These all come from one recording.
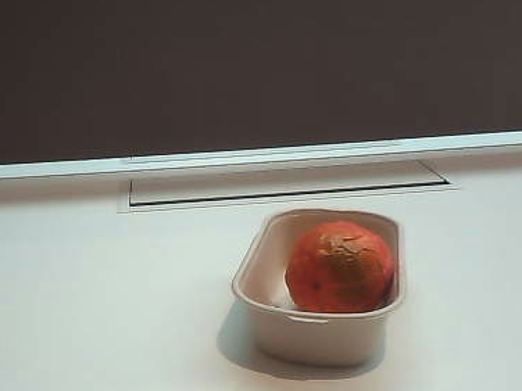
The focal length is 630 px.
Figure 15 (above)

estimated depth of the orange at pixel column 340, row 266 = 42 cm
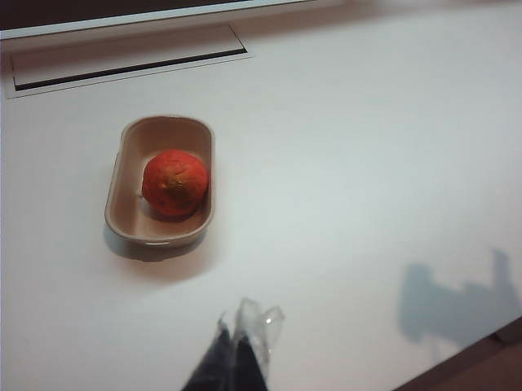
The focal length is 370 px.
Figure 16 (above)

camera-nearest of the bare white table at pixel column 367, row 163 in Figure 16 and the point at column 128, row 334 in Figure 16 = the point at column 128, row 334 in Figure 16
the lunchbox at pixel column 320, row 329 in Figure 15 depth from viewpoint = 38 cm
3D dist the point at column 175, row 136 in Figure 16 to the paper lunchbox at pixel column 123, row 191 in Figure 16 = 11 cm
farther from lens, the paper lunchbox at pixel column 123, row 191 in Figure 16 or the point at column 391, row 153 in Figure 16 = the point at column 391, row 153 in Figure 16
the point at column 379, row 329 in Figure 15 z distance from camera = 40 cm
